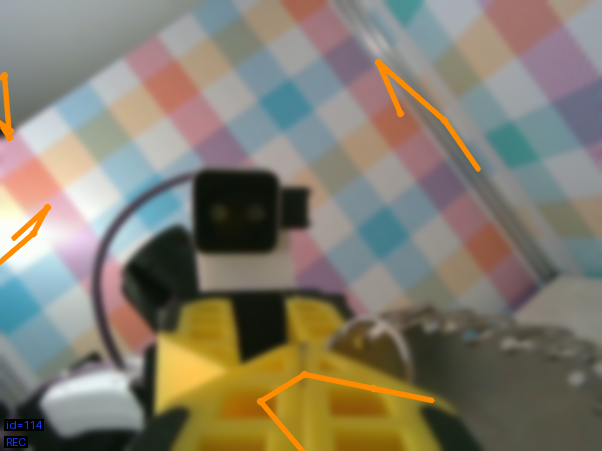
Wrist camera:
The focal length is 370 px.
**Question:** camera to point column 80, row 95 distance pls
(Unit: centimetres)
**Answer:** 76.4 centimeters

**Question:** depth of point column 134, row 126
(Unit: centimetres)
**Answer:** 77.2 centimeters

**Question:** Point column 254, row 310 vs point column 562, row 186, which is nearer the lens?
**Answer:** point column 254, row 310

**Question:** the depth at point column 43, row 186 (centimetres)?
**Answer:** 75.1 centimeters

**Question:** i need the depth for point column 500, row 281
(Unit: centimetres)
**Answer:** 83.3 centimeters

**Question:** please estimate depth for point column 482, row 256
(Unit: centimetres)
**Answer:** 83.1 centimeters

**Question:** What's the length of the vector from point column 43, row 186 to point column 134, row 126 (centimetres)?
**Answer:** 22.0 centimeters

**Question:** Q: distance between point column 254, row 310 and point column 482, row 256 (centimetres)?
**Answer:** 79.0 centimeters

